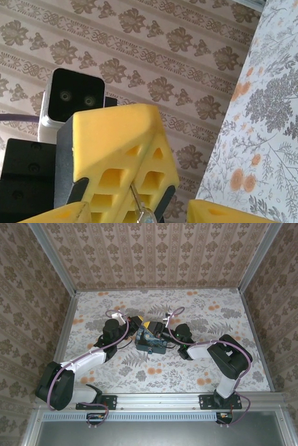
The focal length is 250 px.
(1) How far ahead of your fingertips is the key at (141, 209), counting only the way the gripper faces in cm? Roughly is fine. Spell it out.
Solution: one centimetre
